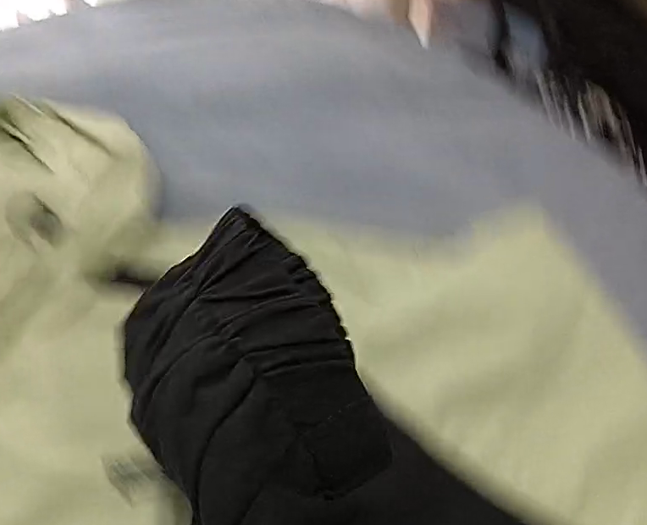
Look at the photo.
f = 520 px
Where along the depth axis is the spot at pixel (295, 371), counting from the camera?
A. 23.3cm
B. 2.8cm
C. 5.7cm
D. 11.5cm
D
Relative to the camera, is the spot at pixel (154, 49) farther off than the spot at pixel (397, 304)?
A. No
B. Yes
B
Compare the depth of the spot at pixel (171, 518) and the spot at pixel (263, 165). Which is farther?
A. the spot at pixel (171, 518)
B. the spot at pixel (263, 165)
B
Could you estimate how far the spot at pixel (504, 345) is from the camera?
A. 26.0cm
B. 15.4cm
A
Along the viewing direction, how far away is the spot at pixel (645, 355)?
A. 13.5cm
B. 28.6cm
B
